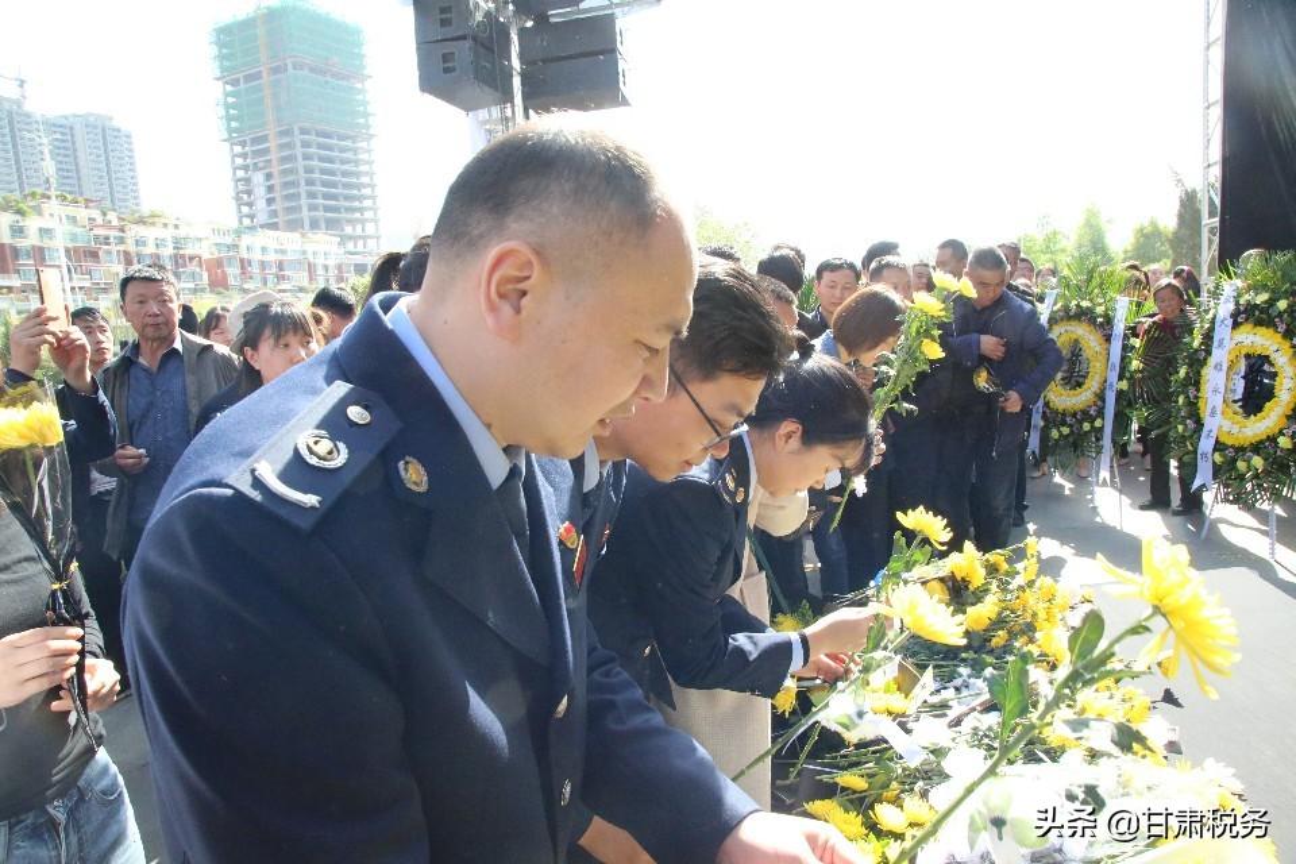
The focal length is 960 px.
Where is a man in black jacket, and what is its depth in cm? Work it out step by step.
Position in the image: (1007, 419)
Endpoints: (986, 548), (1002, 254)
Size in the image = sqrt((1002 - 986)^2 + (548 - 254)^2) = 294 px
Real size ≈ 136.3 cm
Depth = focal length * real size / size in the image = 960 * 136.3 / 294 = 445.1 cm
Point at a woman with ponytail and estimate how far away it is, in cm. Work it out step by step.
Position in the image: (720, 573)
Endpoints: (679, 726), (809, 346)
Size in the image = sqrt((809 - 679)^2 + (726 - 346)^2) = 402 px
Real size ≈ 78.9 cm
Depth = focal length * real size / size in the image = 960 * 78.9 / 402 = 188.4 cm
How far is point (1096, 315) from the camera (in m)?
5.674
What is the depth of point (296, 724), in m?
1.045
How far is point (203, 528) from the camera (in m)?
1.043
